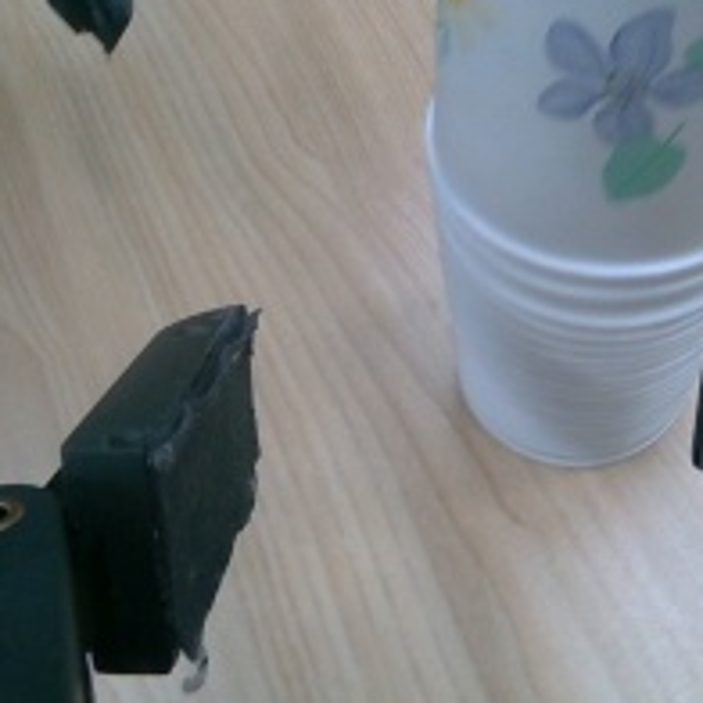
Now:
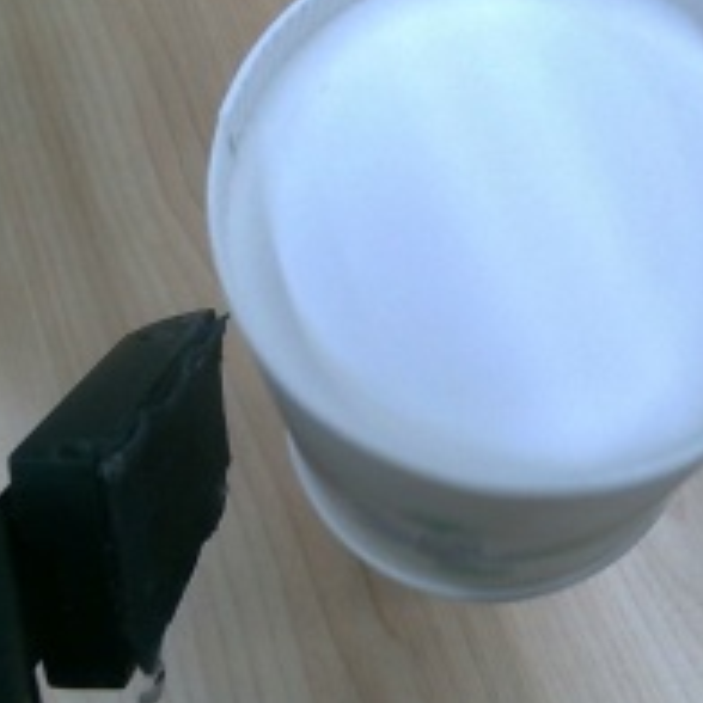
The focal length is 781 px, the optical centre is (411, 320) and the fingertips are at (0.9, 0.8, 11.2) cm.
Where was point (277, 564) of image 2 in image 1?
[393, 467]
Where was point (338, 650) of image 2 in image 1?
[464, 544]
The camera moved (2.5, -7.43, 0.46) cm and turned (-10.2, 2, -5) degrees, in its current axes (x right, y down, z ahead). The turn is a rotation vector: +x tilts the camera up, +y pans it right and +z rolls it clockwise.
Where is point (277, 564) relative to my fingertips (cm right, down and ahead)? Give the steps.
In image 1: (393, 467)
Lens distortion: small
With the camera's turn undone = (393, 467) rotated by (10.2, -2, 5) degrees = (360, 323)
Parallax in y = 323 − 564 = -241 px
Pixels from centre = 323 − 320 = 3 px
Depth = (focal length × move down − pixels from centre × move ahead) ÷ parallax = (781 × (-7.43) − 3 × 0.46) ÷ (-241) = (-5802.83 − 1.38) ÷ (-241) = -5804.21 ÷ (-241) = 24.1 cm
Right of the camera = (x − centre x) × depth ÷ focal length = (277 − 411) × 24.1 ÷ 781 = -4.1 cm
Down from the camera = (y − centre y) × depth ÷ focal length = (564 − 320) × 24.1 ÷ 781 = 7.5 cm
Offset = (right, down, depth) − fingertips = (-4.1, 7.5, 24.1) − (0.9, 0.8, 11.2) = (-5.0, 6.7, 12.9) cm
Between the fingers? no
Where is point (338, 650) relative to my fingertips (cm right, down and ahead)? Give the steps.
In image 1: (464, 544)
Lens distortion: small
With the camera's turn undone = (464, 544) rotated by (10.2, -2, 5) degrees = (422, 402)
Parallax in y = 402 − 650 = -248 px
Pixels from centre = 402 − 320 = 82 px
Depth = (focal length × move down − pixels from centre × move ahead) ÷ parallax = (781 × (-7.43) − 82 × 0.46) ÷ (-248) = (-5802.83 − 37.72) ÷ (-248) = -5840.55 ÷ (-248) = 23.6 cm
Right of the camera = (x − centre x) × depth ÷ focal length = (338 − 411) × 23.6 ÷ 781 = -2.2 cm
Down from the camera = (y − centre y) × depth ÷ focal length = (650 − 320) × 23.6 ÷ 781 = 10.0 cm
Offset = (right, down, depth) − fingertips = (-2.2, 10.0, 23.6) − (0.9, 0.8, 11.2) = (-3.1, 9.2, 12.4) cm
Between the fingers? no
